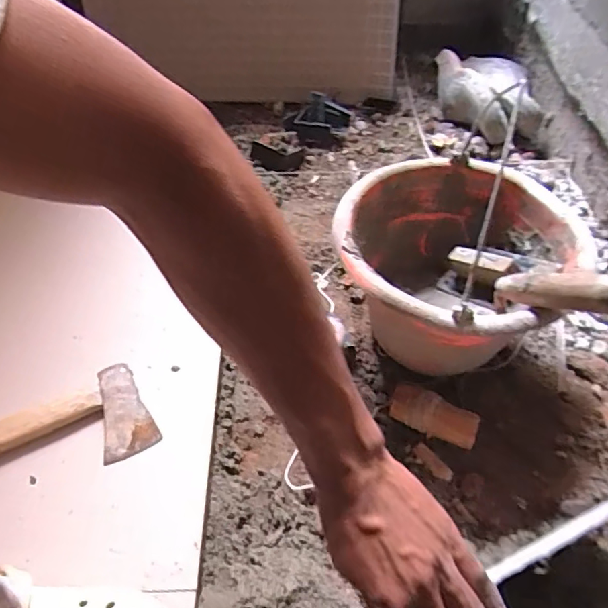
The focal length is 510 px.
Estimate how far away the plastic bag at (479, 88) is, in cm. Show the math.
Edge pixels: (441, 114), (550, 114)
True size ≈ 19.1 cm
Size in pixels = 550 - 441 = 109 px
Distance = focal length × true size / size in pixels = 510 × 19.1 / 109 = 89.4 cm
